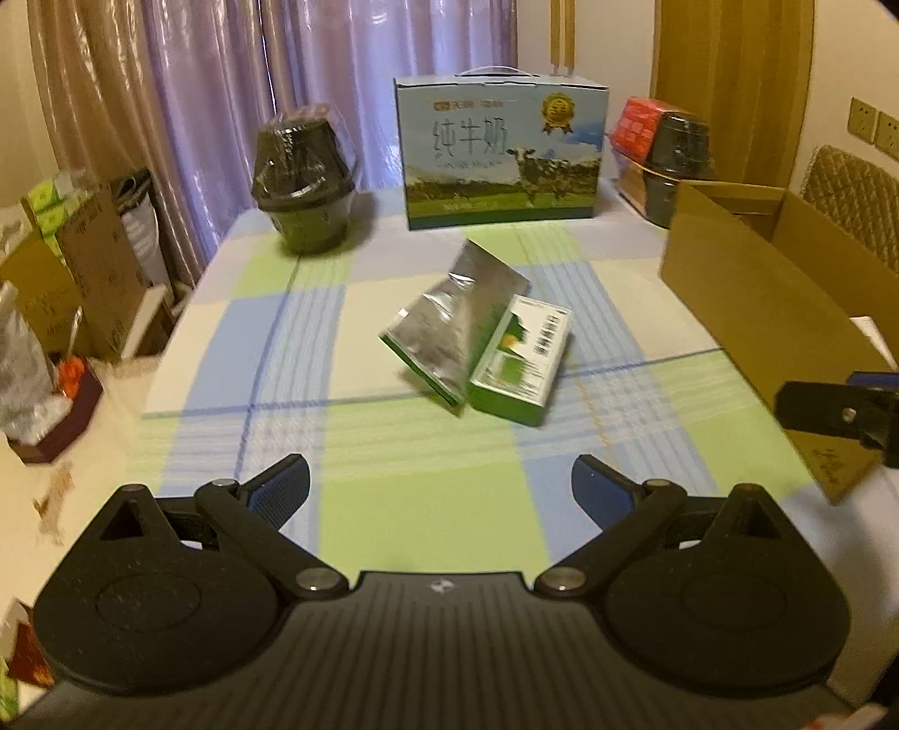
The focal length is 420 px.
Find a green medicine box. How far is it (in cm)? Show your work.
Pixel: (520, 360)
Edge pixels: (485, 349), (558, 370)
Apparent span = √((558 − 485)² + (370 − 349)²) = 76 px
Real span ≈ 6.1 cm
Depth = focal length × real span / apparent span = 420 × 6.1 / 76 = 33.7 cm
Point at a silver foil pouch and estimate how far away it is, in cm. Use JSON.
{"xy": [455, 320], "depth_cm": 34.0}
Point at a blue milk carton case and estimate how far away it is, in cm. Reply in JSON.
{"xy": [500, 152], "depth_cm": 48.4}
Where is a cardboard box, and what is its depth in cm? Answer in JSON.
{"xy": [759, 304], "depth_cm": 29.8}
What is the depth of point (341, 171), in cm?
46.4
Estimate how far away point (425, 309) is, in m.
0.338
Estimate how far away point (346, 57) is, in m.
1.102
